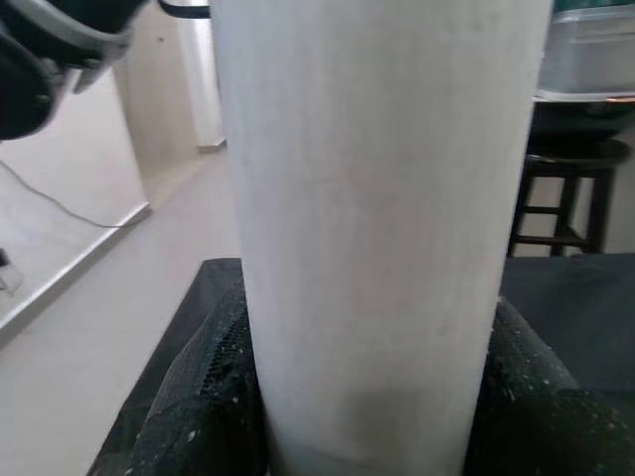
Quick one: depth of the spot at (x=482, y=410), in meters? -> 0.061 m
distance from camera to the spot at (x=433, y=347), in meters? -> 0.053 m
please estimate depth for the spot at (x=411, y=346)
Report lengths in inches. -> 2.0 in
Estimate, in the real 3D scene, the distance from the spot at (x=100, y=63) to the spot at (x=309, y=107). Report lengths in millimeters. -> 258 mm
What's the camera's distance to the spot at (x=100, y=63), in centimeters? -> 25.1 cm
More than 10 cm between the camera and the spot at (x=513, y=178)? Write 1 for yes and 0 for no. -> 0
